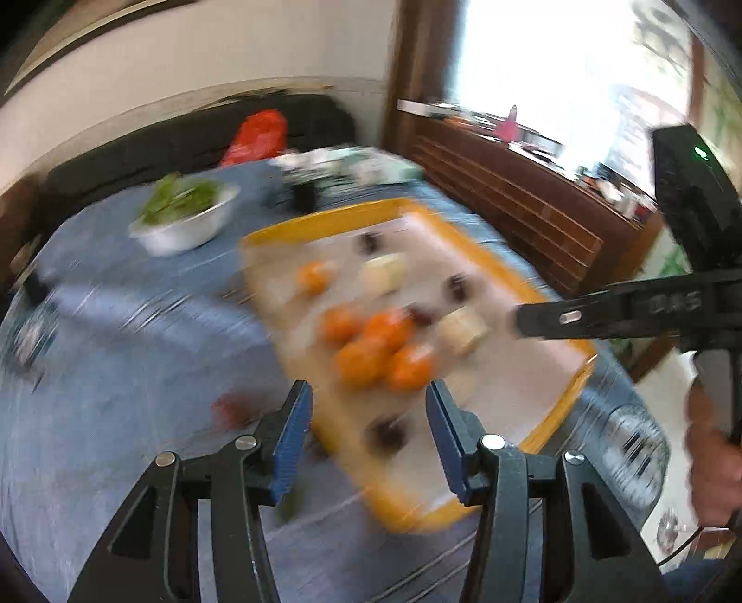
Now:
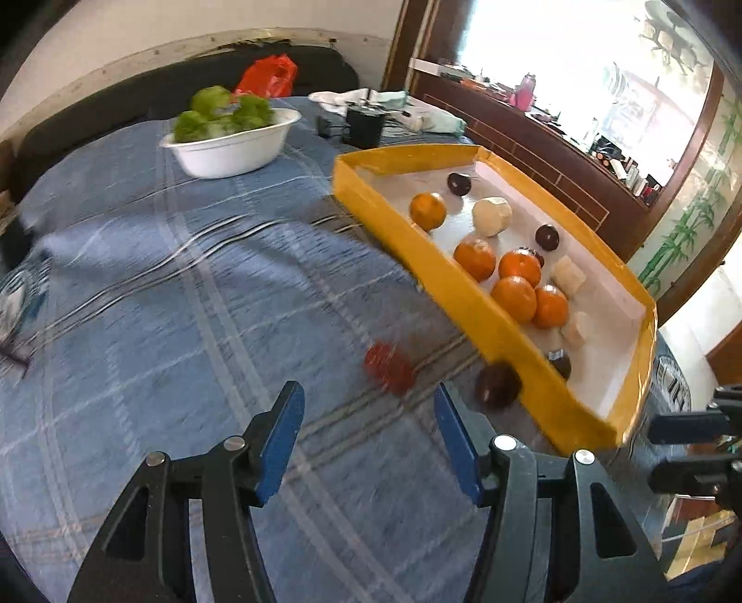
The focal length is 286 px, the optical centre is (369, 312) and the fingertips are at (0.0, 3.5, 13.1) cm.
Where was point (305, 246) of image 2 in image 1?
[208, 317]
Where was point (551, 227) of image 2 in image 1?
[459, 278]
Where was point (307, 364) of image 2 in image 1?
[185, 406]
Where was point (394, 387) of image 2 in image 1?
[237, 425]
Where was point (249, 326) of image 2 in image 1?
[160, 377]
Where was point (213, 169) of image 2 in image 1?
[165, 249]
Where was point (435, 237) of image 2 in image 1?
[317, 303]
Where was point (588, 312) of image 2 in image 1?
[491, 368]
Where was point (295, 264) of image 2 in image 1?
[196, 332]
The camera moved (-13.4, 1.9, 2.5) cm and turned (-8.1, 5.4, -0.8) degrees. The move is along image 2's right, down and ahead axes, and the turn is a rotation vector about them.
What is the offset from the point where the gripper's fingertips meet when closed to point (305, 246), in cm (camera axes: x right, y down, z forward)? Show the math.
Match in image 1: (208, 317)
Lens distortion: too large to triangulate
Depth ≈ 19.7 cm
Right of the camera ≈ -4.6 cm
Down from the camera ≈ -4.7 cm
From the fingertips = (right, down, depth) − fingertips = (-4.6, -4.7, 19.7) − (0.0, 3.5, 13.1) = (-4.6, -8.2, 6.6) cm
Would the fingertips close on that exact spot? no
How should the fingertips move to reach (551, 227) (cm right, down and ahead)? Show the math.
Match in image 1: (459, 278)
Lens distortion: too large to triangulate
Depth ≈ 25.8 cm
Right of the camera ≈ 19.9 cm
Down from the camera ≈ -9.3 cm
From the fingertips = (right, down, depth) − fingertips = (19.9, -9.3, 25.8) − (0.0, 3.5, 13.1) = (19.9, -12.8, 12.7) cm
Would the fingertips close on that exact spot? no
